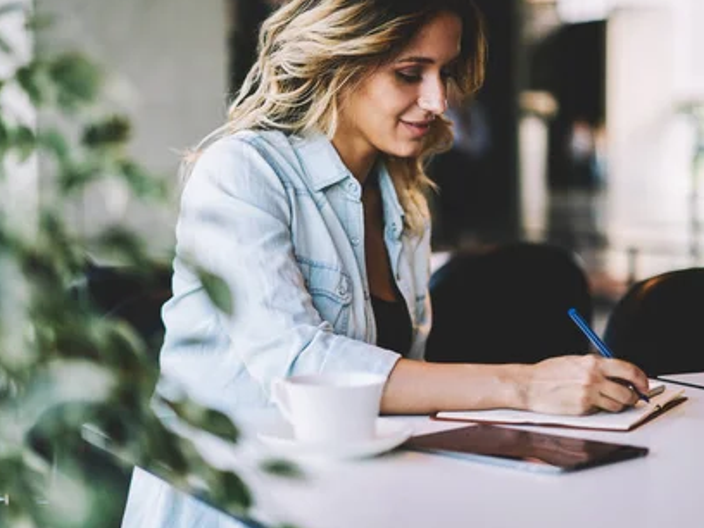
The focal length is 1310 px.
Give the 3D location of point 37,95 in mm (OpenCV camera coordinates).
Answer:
(-180, -96, 747)

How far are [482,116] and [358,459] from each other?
6.32m

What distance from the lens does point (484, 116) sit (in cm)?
772

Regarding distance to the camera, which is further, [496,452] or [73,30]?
[73,30]

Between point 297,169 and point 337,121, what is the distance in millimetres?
124

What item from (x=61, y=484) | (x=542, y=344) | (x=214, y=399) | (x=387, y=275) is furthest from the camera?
(x=542, y=344)

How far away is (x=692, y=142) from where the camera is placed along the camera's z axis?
8752mm

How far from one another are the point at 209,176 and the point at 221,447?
0.58 m

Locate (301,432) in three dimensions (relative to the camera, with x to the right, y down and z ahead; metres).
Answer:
(-0.06, 0.20, 1.55)

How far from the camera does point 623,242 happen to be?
29.9ft

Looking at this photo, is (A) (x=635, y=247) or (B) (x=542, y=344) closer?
(B) (x=542, y=344)

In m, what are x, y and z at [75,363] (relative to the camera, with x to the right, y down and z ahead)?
(-0.15, 0.06, 0.73)

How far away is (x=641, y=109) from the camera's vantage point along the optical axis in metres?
8.84

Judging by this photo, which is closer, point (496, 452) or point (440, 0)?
point (496, 452)

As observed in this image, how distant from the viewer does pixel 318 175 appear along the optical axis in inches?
84.2

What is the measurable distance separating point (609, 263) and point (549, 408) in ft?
24.3

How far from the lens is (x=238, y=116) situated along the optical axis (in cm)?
227

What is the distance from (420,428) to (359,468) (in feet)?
0.81

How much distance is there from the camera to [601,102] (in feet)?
28.7

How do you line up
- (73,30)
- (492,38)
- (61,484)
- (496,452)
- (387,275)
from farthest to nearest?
(492,38), (73,30), (387,275), (496,452), (61,484)

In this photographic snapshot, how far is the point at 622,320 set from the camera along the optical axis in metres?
2.48

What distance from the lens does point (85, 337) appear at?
29.2 inches

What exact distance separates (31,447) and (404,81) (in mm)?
1518
